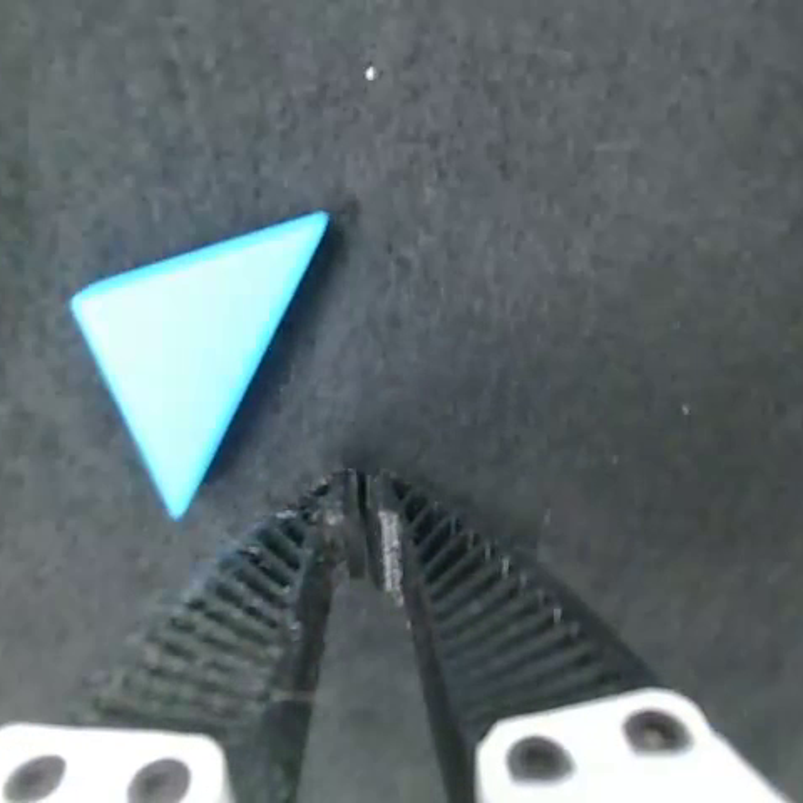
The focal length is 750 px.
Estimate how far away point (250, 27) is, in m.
0.108
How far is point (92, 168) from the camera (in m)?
0.113
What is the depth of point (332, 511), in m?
0.119
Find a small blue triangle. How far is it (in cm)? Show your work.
Position in the image: (179, 330)
Edge pixels: (89, 286), (256, 369)
Apparent size = √((256 - 89)² + (369 - 286)²) = 186 px
Real size ≈ 2.7 cm
Depth = focal length · real size / apparent size = 750 · 2.7 / 186 = 10.9 cm
